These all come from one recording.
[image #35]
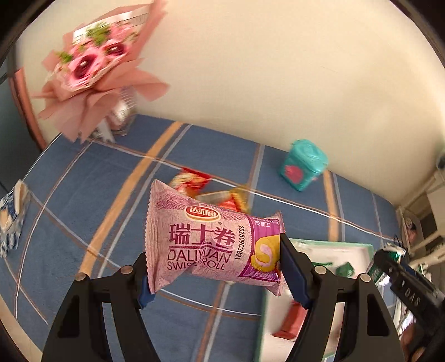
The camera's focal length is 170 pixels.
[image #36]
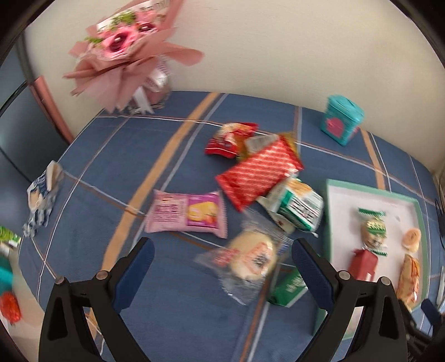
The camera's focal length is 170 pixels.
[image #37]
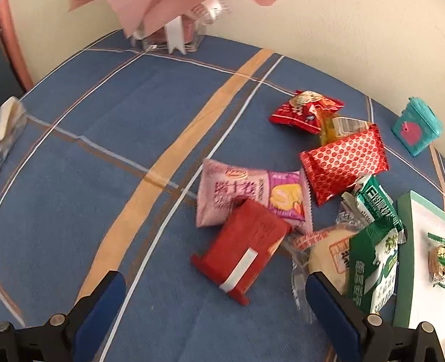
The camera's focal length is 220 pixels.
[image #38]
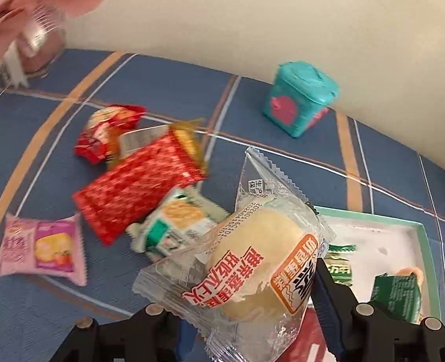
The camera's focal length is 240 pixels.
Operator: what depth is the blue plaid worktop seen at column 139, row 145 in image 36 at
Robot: From the lens, the blue plaid worktop seen at column 139, row 145 in image 36 is about 0.324 metres away.
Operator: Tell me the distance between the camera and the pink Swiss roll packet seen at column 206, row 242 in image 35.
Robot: The pink Swiss roll packet seen at column 206, row 242 in image 35 sits 0.080 metres from the camera.
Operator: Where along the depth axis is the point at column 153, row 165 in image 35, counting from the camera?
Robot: The distance from the camera to the point at column 153, row 165 in image 35 is 0.322 metres.
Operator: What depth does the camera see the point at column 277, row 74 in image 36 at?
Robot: Looking through the camera, the point at column 277, row 74 in image 36 is about 0.355 metres away.
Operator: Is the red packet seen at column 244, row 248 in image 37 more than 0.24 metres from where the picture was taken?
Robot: no
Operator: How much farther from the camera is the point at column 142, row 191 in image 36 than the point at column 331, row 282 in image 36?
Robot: Seen from the camera, the point at column 142, row 191 in image 36 lies further off than the point at column 331, row 282 in image 36 by about 0.204 metres.
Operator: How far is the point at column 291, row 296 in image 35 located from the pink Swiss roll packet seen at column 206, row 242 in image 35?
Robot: Between the point at column 291, row 296 in image 35 and the pink Swiss roll packet seen at column 206, row 242 in image 35, the distance is 0.235 metres.
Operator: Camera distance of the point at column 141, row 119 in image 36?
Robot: The point at column 141, row 119 in image 36 lies at roughly 0.379 metres from the camera.
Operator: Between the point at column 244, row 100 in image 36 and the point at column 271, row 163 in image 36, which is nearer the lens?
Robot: When the point at column 271, row 163 in image 36 and the point at column 244, row 100 in image 36 are compared by distance to the camera, the closer is the point at column 271, row 163 in image 36.
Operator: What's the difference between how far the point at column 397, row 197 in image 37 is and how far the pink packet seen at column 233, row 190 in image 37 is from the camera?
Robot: From the viewpoint, the point at column 397, row 197 in image 37 is farther than the pink packet seen at column 233, row 190 in image 37 by approximately 0.057 metres.
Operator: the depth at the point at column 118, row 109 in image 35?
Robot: The point at column 118, row 109 in image 35 appears at a camera distance of 0.257 metres.
